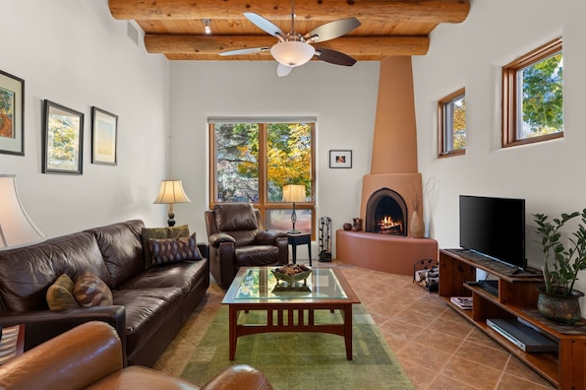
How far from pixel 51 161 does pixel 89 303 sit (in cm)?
134

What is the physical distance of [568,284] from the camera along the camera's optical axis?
7.23 feet

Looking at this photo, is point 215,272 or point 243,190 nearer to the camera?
point 215,272

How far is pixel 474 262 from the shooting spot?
2818 mm

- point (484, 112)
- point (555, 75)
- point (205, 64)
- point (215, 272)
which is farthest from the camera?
point (205, 64)

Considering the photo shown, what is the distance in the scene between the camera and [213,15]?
3479 millimetres

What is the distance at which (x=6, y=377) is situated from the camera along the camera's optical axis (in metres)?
1.07

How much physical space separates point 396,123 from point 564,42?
2610 millimetres

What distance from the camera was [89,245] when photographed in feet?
8.09

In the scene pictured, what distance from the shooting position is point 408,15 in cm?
357

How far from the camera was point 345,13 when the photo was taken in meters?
3.51

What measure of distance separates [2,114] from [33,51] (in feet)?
1.97

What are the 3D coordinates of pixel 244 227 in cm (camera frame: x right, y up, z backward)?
(-69, -45, -450)

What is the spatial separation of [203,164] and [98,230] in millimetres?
2665

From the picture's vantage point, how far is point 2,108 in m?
2.01

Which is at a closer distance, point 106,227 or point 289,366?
point 289,366

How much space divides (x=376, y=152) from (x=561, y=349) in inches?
144

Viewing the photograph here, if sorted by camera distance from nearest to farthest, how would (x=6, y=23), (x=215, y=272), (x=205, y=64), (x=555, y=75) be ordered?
(x=6, y=23)
(x=555, y=75)
(x=215, y=272)
(x=205, y=64)

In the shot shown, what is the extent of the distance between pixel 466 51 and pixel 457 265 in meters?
2.33

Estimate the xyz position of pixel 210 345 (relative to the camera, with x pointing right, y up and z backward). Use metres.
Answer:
(-0.64, -1.15, -2.45)

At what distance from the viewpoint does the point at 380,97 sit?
5.20m

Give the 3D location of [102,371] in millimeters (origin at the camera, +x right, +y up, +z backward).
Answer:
(-791, -732, -1311)

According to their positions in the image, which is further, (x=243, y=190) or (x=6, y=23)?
(x=243, y=190)
